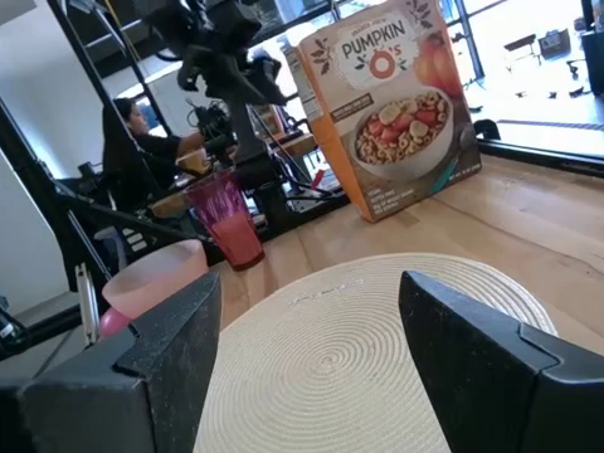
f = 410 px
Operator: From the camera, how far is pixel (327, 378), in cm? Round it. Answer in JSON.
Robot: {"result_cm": 36}
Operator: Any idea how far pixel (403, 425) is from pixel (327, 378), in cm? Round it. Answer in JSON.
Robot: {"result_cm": 9}
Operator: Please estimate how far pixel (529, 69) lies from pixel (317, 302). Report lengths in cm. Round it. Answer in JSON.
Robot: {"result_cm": 463}
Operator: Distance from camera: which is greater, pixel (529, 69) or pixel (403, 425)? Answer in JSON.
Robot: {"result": "pixel (529, 69)"}
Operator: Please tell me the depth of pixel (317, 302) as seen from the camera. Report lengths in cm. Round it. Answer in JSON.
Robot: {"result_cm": 49}
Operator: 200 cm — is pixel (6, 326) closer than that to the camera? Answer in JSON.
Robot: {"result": true}
